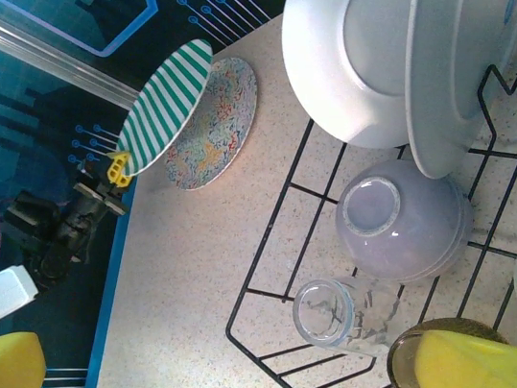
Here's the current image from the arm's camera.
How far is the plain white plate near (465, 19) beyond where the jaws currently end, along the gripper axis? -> 166 millimetres
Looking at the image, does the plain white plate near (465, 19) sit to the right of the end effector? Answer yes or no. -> yes
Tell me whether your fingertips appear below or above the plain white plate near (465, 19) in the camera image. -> below
